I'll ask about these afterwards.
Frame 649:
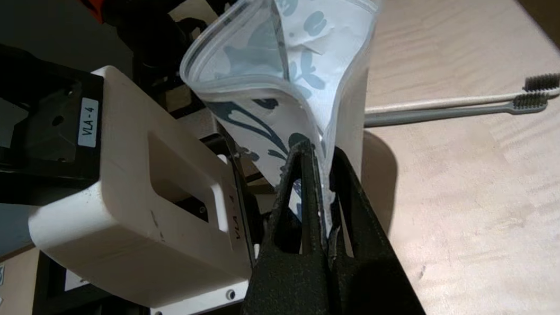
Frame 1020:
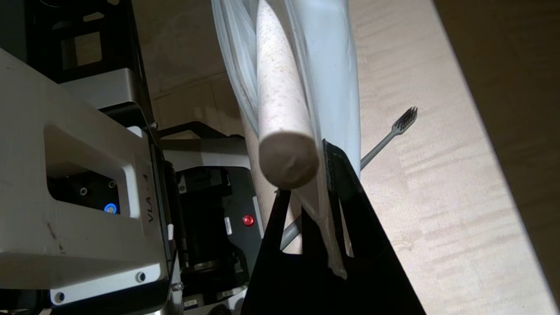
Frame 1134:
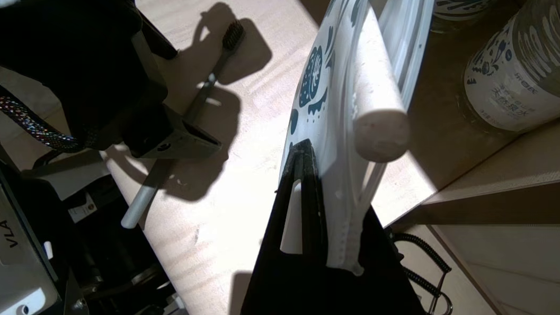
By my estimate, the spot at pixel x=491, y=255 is 30.2in from the camera.
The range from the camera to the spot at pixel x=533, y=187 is 5.4in.
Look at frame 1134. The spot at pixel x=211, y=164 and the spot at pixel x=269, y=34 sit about 4.6in from each other.
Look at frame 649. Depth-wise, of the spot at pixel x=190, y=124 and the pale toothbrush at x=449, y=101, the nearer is the pale toothbrush at x=449, y=101.
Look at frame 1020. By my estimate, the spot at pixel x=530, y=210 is 10.8in from the camera.
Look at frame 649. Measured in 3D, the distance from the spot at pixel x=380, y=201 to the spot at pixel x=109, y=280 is 9.6in.
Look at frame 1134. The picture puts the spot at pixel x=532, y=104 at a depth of 7.9in.
